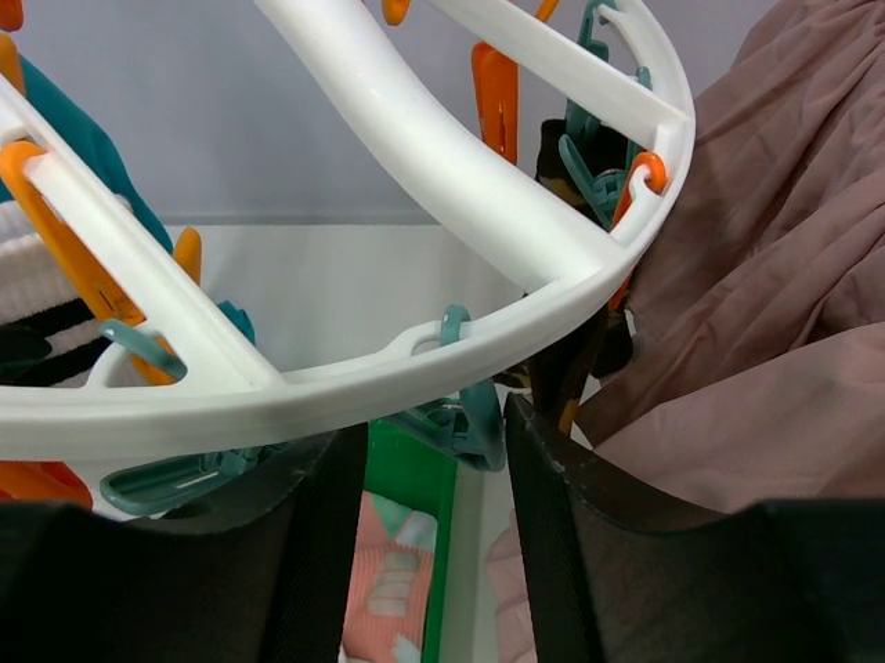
To grab the teal clip at column 462, row 427 from the side while staying clear of the orange clip at column 656, row 180, approach from its right or left side, camera's view?
a. left
b. right
a
From the camera's view, which side of the gripper is the orange clip at column 656, row 180 not on, right or left?
a. right
b. left
b
